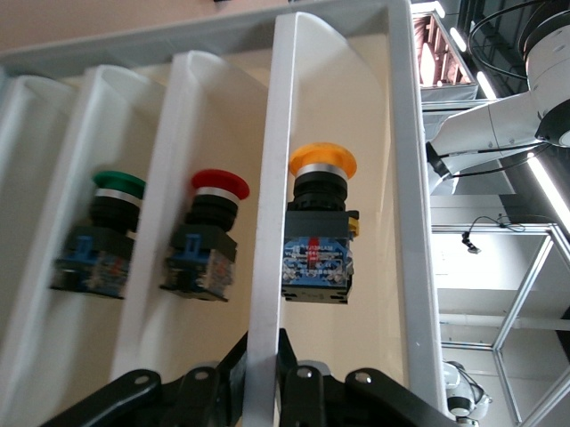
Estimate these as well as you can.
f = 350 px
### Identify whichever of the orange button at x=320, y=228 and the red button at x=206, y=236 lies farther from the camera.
The red button

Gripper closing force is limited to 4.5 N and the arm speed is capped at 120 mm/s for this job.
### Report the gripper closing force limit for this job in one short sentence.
The gripper closing force limit is 4.5 N.

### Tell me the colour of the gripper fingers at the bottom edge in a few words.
Black

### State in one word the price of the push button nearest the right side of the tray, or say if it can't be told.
Unknown

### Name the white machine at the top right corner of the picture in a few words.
A robot arm

